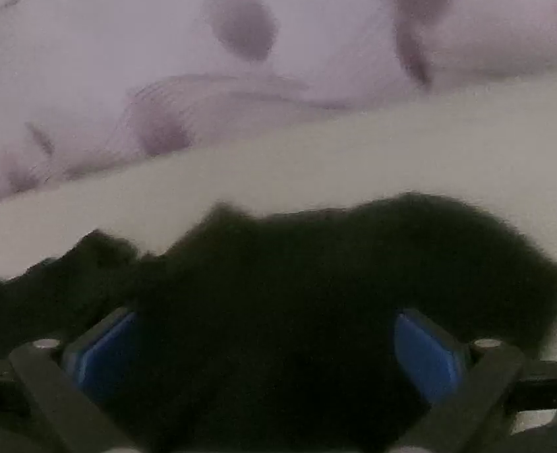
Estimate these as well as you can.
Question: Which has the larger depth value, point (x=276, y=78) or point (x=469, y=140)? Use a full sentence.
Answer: Looking at point (x=276, y=78) and point (x=469, y=140), the one further back is point (x=276, y=78).

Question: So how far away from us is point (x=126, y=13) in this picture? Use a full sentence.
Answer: In this image, the depth of point (x=126, y=13) is roughly 16.4 in.

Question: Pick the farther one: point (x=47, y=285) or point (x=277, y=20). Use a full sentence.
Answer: Checking point (x=47, y=285) against point (x=277, y=20), the farther from the camera turns out to be point (x=277, y=20).

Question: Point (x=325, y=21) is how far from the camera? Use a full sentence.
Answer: The distance between the lens and point (x=325, y=21) is 15.1 in.

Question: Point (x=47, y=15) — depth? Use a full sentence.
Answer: The camera is separated from point (x=47, y=15) by 16.7 in.

